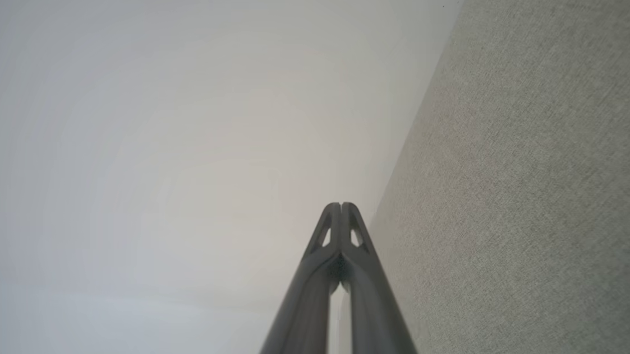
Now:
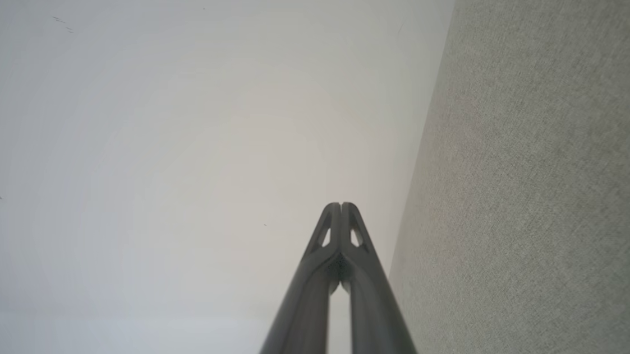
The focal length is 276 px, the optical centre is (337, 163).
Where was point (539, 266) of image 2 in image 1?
[492, 278]
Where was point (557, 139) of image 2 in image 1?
[522, 171]
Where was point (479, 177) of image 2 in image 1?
[450, 194]
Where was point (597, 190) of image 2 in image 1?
[548, 218]
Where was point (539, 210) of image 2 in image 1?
[498, 230]
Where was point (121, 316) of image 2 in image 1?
[66, 289]
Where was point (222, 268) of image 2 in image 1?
[183, 252]
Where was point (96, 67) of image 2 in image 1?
[83, 26]
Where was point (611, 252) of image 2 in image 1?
[553, 271]
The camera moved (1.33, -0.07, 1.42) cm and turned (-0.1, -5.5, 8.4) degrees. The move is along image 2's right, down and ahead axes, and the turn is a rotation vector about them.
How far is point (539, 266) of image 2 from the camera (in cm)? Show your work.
Same point in image 1: (492, 278)
Lens distortion: small
Without the rotation = (492, 278) rotated by (0.1, 5.5, -8.4) degrees = (545, 257)
Disparity in y = 257 − 266 = -9 px, too small to triangulate
Depth ≈ 16.4 cm
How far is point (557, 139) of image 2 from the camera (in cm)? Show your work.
Same point in image 1: (522, 171)
Lens distortion: small
Without the rotation = (522, 171) rotated by (0.1, 5.5, -8.4) degrees = (562, 140)
Disparity in x = 562 − 557 = 5 px, too small to triangulate
Depth ≈ 15.1 cm
